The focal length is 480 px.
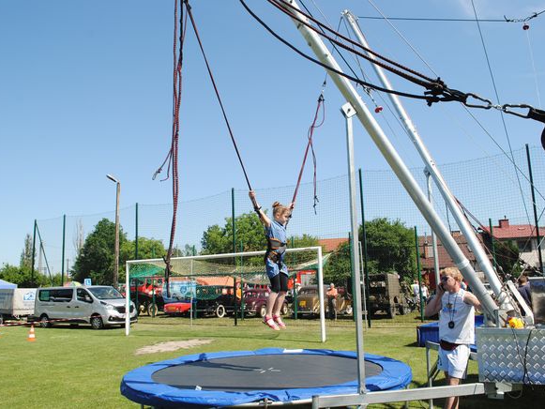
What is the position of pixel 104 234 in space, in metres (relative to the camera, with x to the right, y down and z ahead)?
(-16.15, 2.85, 46.91)

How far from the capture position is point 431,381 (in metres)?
3.68

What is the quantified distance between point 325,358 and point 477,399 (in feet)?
4.52

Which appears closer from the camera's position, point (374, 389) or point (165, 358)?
point (374, 389)

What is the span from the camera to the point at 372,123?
2919 mm

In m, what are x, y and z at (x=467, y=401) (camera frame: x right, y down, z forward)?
(1.70, 1.71, 4.17)

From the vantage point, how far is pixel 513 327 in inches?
102

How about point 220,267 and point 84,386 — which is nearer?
point 84,386

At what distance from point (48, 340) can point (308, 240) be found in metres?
6.39

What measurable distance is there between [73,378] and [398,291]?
9.47 metres

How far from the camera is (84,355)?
7.52 meters

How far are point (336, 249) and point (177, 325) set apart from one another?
547cm

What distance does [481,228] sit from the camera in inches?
165

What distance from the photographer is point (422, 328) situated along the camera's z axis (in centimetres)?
581

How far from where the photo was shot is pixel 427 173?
5.08 meters

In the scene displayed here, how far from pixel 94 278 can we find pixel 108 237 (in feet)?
13.6

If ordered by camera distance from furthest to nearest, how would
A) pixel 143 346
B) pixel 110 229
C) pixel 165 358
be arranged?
pixel 110 229, pixel 143 346, pixel 165 358

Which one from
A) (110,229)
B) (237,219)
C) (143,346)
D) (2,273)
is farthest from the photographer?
(110,229)

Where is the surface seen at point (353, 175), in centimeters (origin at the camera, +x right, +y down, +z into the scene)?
(45, -16, 271)

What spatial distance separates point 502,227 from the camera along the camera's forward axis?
1007cm

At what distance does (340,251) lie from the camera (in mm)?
14466

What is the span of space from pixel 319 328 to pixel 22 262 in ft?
192

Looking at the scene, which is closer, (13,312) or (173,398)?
(173,398)
